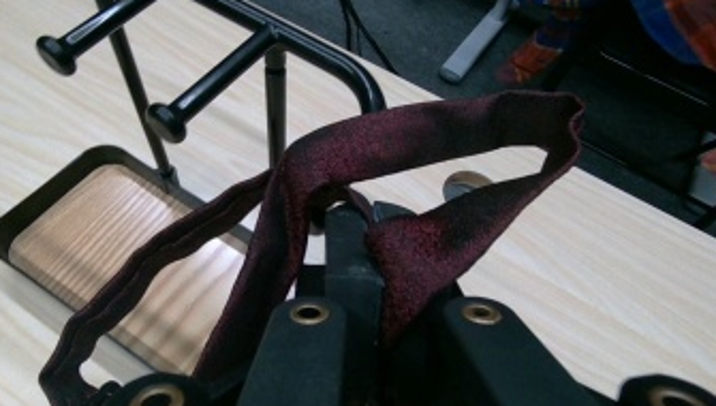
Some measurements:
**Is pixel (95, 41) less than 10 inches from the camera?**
Yes.

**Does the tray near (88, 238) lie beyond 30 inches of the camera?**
No.

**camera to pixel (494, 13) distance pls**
It's about 62.1 inches away.

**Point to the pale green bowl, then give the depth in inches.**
There isn't a pale green bowl in this view.

